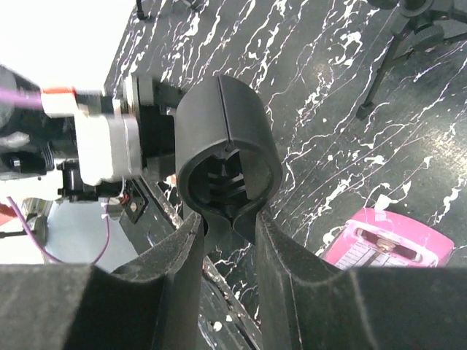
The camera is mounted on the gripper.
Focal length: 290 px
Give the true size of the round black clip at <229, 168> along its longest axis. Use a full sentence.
Taking its longest dimension, the round black clip at <229, 168> measures about 73 mm.

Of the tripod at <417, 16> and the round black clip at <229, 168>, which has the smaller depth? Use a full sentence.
Between the tripod at <417, 16> and the round black clip at <229, 168>, the one closer to the camera is the round black clip.

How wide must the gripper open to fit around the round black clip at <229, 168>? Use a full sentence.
Side to side, the width of the round black clip at <229, 168> is about 38 mm.

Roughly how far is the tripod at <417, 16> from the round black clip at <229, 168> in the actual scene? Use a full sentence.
The round black clip at <229, 168> lies at a distance from the tripod at <417, 16> of about 210 mm.

